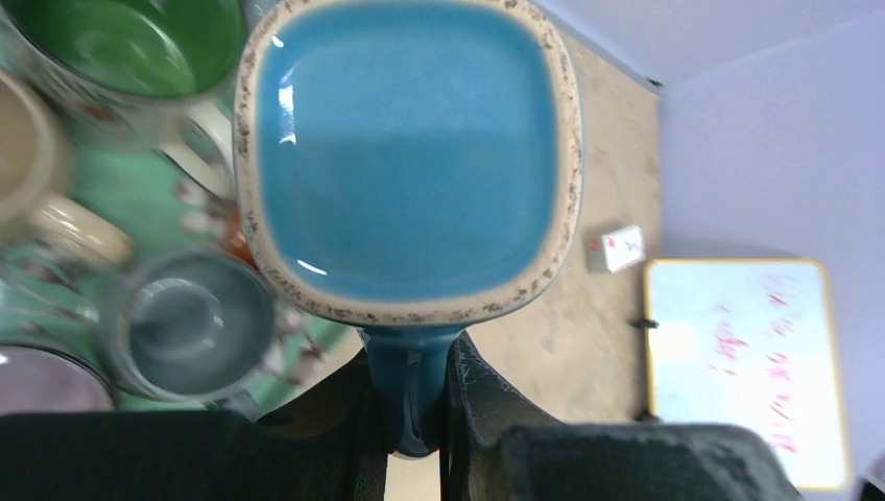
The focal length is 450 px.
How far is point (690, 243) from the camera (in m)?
0.864
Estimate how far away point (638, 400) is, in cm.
74.8
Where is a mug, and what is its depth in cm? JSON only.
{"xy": [127, 60], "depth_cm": 24.0}
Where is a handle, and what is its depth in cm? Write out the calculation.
Pixel: (72, 229)
Edges: (70, 253), (93, 214)
Size in the image = sqrt((93 - 70)**2 + (253 - 214)**2) = 45 px
True size ~ 2.2 cm
Depth = focal length * true size / size in the image = 450 * 2.2 / 45 = 22.0 cm
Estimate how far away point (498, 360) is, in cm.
52.9
